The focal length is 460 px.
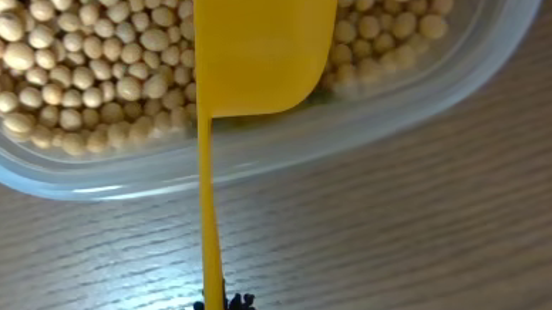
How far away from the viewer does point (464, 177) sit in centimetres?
20.7

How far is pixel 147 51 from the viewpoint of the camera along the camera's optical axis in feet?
0.464

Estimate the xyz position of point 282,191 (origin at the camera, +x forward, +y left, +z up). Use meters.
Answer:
(0.198, -0.002, -0.016)

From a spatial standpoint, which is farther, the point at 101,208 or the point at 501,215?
the point at 501,215

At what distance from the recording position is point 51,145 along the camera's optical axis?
125 millimetres

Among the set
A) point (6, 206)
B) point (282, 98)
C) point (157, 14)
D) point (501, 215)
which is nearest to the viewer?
point (282, 98)

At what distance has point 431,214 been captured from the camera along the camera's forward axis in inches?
8.17

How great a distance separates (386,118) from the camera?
0.127 meters

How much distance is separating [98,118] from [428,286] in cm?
16.0

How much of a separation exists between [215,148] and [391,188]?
10.3 cm

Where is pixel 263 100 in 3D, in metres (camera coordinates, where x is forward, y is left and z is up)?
(0.115, 0.003, 0.013)

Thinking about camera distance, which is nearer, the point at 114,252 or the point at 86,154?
the point at 86,154

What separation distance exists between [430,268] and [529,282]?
45 mm

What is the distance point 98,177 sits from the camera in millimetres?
118

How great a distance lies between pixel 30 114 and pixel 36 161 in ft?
0.054

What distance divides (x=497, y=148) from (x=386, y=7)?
0.093m

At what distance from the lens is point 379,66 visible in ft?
0.472

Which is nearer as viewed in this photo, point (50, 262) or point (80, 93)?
point (80, 93)

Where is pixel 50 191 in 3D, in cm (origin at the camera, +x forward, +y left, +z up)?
(11.5, 5.9, -0.9)

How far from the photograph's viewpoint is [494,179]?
20.8 cm

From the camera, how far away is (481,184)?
0.208 meters

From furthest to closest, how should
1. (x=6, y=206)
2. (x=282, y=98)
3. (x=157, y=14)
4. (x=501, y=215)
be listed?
(x=501, y=215)
(x=6, y=206)
(x=157, y=14)
(x=282, y=98)

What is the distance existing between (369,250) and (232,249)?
0.195 ft
